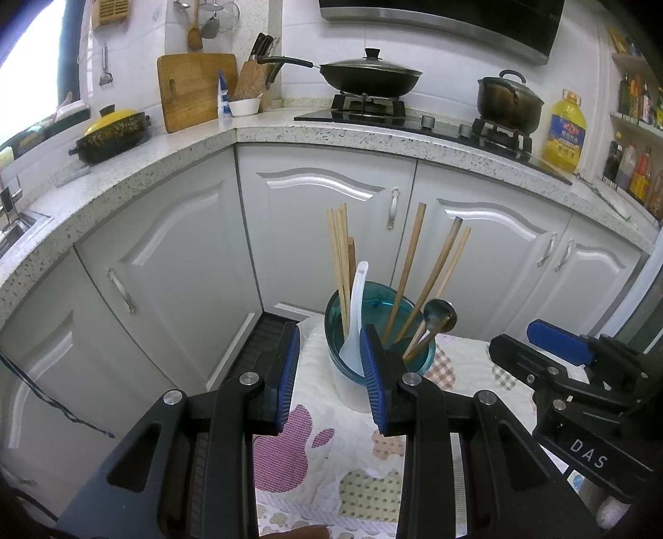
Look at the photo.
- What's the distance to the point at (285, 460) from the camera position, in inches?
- The camera is 10 in from the point at (285, 460).
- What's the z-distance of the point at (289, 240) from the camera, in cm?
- It's about 73 cm away.
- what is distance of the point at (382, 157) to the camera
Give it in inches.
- The point at (382, 157) sits about 20 in away.
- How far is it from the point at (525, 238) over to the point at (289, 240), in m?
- Somewhere around 0.65 m.
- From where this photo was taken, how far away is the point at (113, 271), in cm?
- That's 32 cm.
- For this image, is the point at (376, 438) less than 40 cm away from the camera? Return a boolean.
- True
